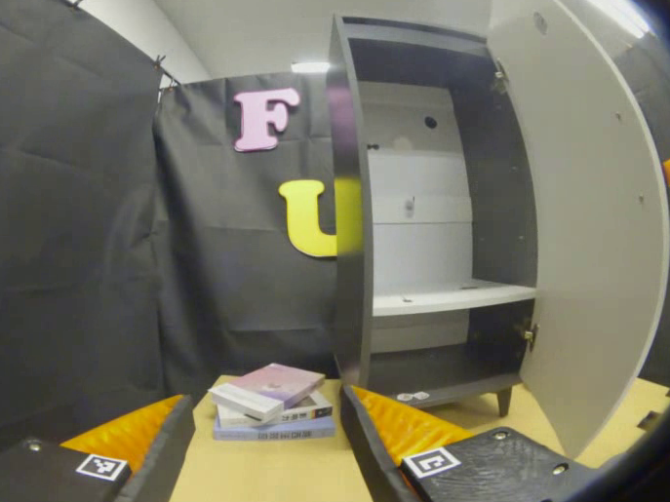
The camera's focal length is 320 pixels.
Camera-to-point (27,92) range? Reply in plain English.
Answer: Close to 40.6 cm.
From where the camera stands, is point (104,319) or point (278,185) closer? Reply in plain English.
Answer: Point (104,319) sits closer.
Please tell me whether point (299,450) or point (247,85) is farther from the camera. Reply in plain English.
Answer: Point (247,85) is deeper.
